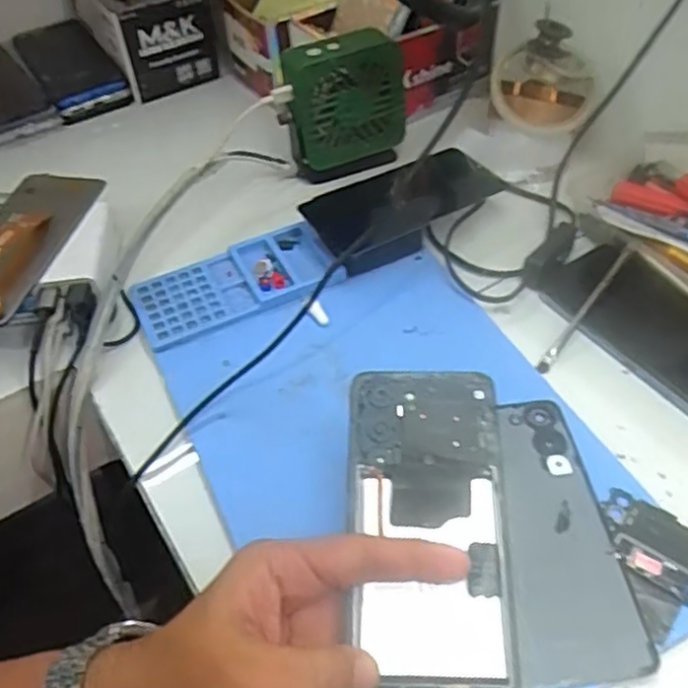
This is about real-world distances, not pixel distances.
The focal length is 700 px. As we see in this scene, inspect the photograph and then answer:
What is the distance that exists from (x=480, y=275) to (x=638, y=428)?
0.525 feet

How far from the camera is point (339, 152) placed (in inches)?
23.13

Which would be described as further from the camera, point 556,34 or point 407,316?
point 556,34

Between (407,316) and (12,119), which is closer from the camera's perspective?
(407,316)

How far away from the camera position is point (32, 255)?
0.491 m

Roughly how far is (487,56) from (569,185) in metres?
0.191

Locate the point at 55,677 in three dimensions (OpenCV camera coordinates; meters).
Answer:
(-0.130, 0.150, 0.322)

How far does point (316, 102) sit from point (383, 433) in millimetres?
310

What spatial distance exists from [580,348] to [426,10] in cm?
31.8

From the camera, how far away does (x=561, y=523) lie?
383mm

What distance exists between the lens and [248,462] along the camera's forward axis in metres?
0.445

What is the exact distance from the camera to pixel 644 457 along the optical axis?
41.9 centimetres

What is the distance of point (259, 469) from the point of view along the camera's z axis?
446mm

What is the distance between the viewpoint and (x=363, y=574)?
1.035 ft

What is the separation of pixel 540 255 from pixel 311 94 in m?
0.222

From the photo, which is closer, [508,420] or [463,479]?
[463,479]

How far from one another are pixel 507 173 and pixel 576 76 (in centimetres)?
9.4

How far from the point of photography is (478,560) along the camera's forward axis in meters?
0.322

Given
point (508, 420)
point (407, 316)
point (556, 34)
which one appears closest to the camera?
point (508, 420)

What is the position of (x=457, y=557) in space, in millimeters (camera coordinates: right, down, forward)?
(51, 95, 312)

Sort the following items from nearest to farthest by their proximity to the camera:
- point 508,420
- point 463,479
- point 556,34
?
point 463,479 < point 508,420 < point 556,34

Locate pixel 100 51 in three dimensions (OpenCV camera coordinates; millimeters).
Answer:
(-266, -320, 761)

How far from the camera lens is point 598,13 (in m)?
0.541
